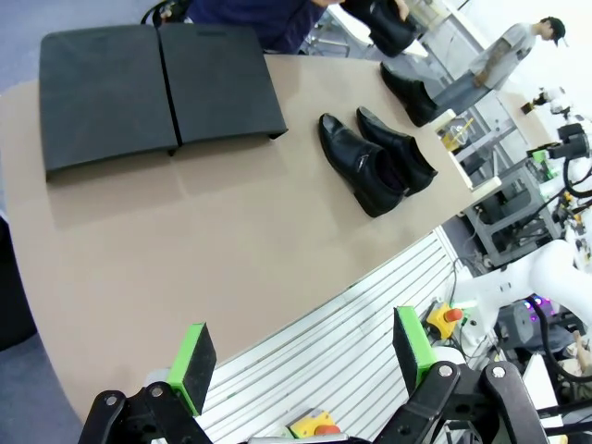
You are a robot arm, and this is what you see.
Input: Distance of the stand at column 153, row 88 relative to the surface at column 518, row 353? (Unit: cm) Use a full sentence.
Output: The surface at column 518, row 353 and the stand at column 153, row 88 sit about 292.2 cm from each other.
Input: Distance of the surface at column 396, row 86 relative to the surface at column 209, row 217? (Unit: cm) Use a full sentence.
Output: The surface at column 209, row 217 and the surface at column 396, row 86 sit about 81.0 cm from each other.
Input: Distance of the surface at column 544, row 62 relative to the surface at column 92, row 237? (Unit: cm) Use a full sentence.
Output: The surface at column 92, row 237 and the surface at column 544, row 62 sit about 418.5 cm from each other.
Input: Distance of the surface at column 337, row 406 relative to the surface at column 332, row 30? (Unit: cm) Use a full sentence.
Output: The surface at column 332, row 30 and the surface at column 337, row 406 sit about 273.8 cm from each other.
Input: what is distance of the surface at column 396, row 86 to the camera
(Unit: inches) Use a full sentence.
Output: The surface at column 396, row 86 appears at a camera distance of 40.2 in.
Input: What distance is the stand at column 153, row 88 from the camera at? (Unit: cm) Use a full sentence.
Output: In this image, the depth of the stand at column 153, row 88 is roughly 48.2 cm.
